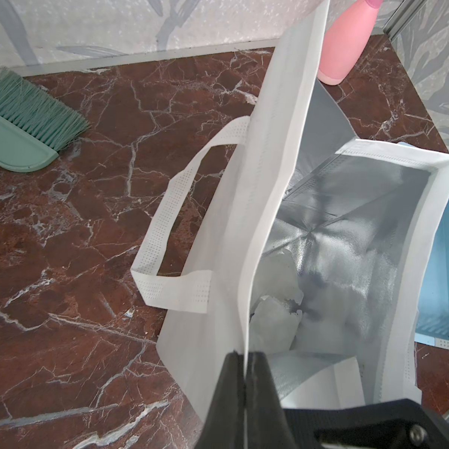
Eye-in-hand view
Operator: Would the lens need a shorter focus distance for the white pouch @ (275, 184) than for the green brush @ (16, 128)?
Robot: yes
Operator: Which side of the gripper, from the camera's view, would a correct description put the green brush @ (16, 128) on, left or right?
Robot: left
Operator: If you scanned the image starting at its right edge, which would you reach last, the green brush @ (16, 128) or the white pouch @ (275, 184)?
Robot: the green brush
